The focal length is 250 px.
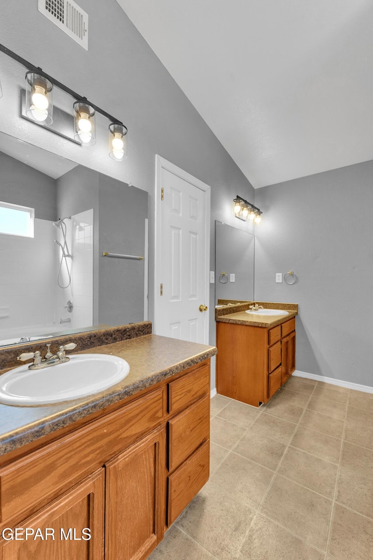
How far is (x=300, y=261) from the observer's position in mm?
3076

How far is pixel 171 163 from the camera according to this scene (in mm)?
1979

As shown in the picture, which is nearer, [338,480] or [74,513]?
[74,513]

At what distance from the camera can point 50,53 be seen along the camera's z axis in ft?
3.93

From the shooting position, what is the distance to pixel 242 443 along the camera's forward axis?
1.83 metres

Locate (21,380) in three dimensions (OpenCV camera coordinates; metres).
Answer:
(-0.60, 0.36, 0.90)

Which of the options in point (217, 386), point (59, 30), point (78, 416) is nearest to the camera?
point (78, 416)

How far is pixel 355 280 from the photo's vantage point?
2.73m

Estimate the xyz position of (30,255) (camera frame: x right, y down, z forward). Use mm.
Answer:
(-721, -111, 1142)

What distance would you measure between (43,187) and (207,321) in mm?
1747

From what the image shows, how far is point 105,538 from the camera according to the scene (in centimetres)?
82

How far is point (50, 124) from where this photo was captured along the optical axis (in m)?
1.18

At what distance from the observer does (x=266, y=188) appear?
11.0ft

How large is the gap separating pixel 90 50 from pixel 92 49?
0.08ft

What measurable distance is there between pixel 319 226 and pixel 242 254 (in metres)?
0.96

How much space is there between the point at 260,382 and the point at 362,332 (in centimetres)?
134

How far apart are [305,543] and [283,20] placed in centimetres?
280

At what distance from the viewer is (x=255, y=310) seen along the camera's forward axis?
3115 millimetres

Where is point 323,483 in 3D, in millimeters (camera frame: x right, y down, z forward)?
(819, 1218, 1486)

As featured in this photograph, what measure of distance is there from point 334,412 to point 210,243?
193 centimetres

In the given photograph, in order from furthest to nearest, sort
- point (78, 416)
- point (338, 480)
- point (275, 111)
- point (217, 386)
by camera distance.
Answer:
point (217, 386)
point (275, 111)
point (338, 480)
point (78, 416)

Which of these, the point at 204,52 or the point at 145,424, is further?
the point at 204,52

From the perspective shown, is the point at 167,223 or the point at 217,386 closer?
the point at 167,223
